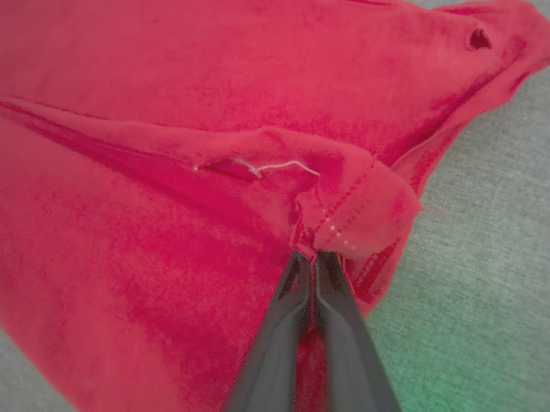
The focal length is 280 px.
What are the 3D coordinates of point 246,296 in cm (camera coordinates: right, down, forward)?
(-1.1, 3.5, 10.9)

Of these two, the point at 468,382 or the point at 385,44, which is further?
the point at 385,44

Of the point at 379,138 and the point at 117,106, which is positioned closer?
the point at 379,138

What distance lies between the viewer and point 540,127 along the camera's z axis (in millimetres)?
103

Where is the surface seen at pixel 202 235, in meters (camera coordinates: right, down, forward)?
(-0.030, 0.012, 0.122)

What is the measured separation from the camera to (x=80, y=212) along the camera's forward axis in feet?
0.465

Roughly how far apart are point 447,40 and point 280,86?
0.073 meters

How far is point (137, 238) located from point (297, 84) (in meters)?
0.099

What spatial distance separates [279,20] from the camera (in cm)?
14.7

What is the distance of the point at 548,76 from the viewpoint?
0.109 m

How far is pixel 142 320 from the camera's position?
0.385 ft

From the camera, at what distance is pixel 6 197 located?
156 mm

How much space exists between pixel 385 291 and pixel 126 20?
0.661 feet

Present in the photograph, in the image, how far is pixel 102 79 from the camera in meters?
0.165

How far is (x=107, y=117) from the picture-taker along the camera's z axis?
6.10 inches

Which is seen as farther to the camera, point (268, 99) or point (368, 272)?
point (268, 99)

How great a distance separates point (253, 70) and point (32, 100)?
0.129m
